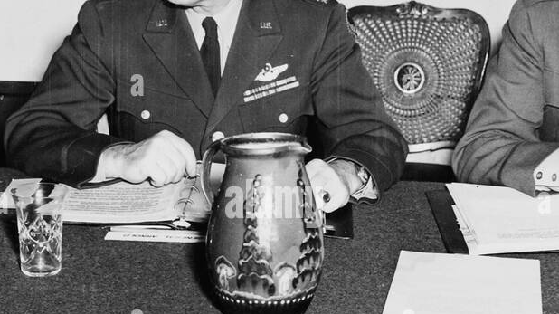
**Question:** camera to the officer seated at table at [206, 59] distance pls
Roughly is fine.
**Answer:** 2.6 m

